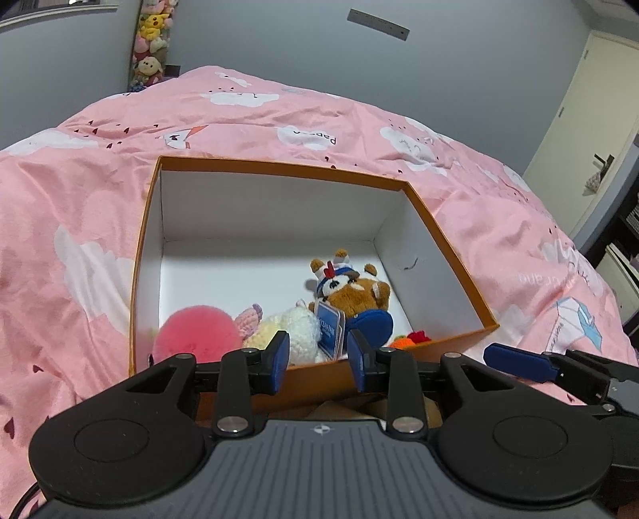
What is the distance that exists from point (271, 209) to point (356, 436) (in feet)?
1.007

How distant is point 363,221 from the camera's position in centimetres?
39.9

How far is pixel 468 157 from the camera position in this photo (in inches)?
45.17

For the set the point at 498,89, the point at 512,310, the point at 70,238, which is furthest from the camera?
the point at 498,89

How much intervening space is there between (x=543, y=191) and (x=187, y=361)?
2712 millimetres

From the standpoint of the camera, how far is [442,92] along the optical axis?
1788 mm

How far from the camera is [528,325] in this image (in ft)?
1.124

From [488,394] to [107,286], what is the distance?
0.320 meters

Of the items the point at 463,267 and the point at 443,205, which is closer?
the point at 463,267

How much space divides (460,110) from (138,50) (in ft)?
7.804

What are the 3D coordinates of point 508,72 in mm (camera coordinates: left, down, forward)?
(-1447, -1491, 1588)

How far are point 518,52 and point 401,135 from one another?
190.5 cm

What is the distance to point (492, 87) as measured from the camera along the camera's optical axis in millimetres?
1699

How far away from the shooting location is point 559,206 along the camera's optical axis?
5.693 ft

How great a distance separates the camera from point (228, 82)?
0.904m

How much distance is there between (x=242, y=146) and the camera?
50.9 cm

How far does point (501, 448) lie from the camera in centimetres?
4.6

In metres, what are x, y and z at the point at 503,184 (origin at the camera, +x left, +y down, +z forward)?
(-0.808, -0.362, 1.104)

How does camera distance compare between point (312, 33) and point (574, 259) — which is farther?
point (312, 33)

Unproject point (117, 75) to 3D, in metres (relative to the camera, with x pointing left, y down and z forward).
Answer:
(1.371, -1.286, 1.336)

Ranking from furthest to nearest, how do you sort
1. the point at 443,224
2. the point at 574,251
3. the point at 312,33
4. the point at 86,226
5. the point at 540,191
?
the point at 540,191 > the point at 312,33 > the point at 574,251 > the point at 443,224 > the point at 86,226

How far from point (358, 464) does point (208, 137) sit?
0.584 metres

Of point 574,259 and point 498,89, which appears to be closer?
point 574,259
